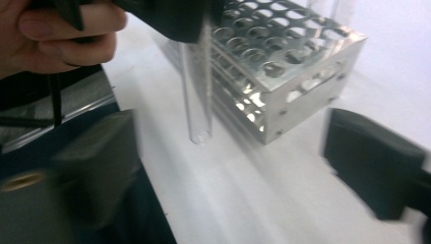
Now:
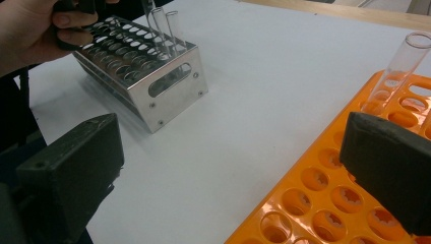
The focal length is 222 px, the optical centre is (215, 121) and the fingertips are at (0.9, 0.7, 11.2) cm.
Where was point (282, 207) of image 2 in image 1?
out of view
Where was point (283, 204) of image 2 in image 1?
out of view
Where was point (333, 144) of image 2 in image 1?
out of view
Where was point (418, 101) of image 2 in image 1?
out of view
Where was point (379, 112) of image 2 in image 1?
out of view
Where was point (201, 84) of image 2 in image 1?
[338, 88]
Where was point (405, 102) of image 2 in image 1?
out of view
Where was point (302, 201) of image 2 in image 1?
out of view
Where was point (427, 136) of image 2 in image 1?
out of view
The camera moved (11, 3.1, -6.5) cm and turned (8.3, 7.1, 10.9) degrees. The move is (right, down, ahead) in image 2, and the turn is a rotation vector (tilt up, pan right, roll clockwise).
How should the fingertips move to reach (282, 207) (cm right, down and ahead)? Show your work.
Match in image 1: out of view, so can't triangulate
Depth ≈ 14.6 cm
Right of the camera = (x − centre x) × depth / focal length = (282 − 215) × 14.6 / 222 = 4.4 cm
Down from the camera = (y − centre y) × depth / focal length = (207 − 121) × 14.6 / 222 = 5.7 cm
From the fingertips = (right, down, depth) − fingertips = (4.4, 5.7, 14.6) − (0.9, 0.7, 11.2) = (3.5, 5.0, 3.4) cm
Is that point where the fingertips would close? no
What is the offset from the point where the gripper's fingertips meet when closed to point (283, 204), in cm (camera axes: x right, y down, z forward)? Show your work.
Match in image 1: out of view, so can't triangulate
Depth ≈ 14.8 cm
Right of the camera = (x − centre x) × depth / focal length = (283 − 215) × 14.8 / 222 = 4.5 cm
Down from the camera = (y − centre y) × depth / focal length = (204 − 121) × 14.8 / 222 = 5.5 cm
From the fingertips = (right, down, depth) − fingertips = (4.5, 5.5, 14.8) − (0.9, 0.7, 11.2) = (3.6, 4.8, 3.6) cm
Is that point where the fingertips would close? no
